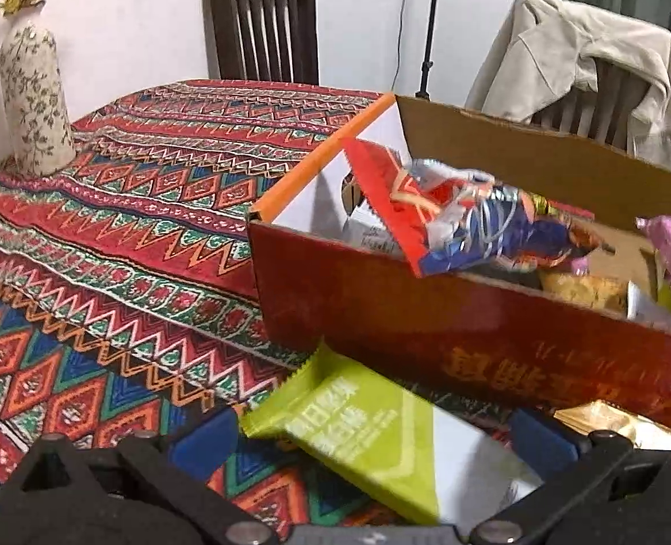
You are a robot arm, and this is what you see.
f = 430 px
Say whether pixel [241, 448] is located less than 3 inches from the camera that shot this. no
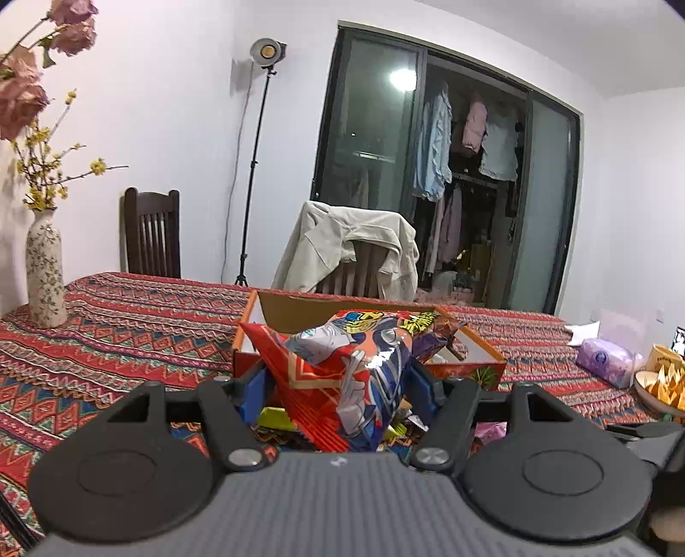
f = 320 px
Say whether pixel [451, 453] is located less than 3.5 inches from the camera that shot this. yes
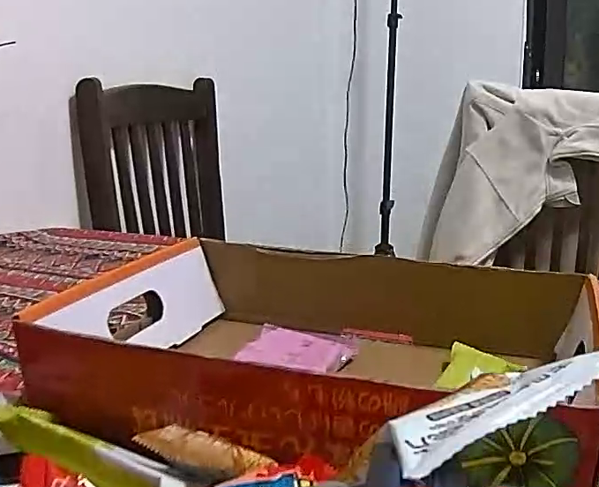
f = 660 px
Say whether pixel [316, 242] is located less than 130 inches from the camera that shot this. yes
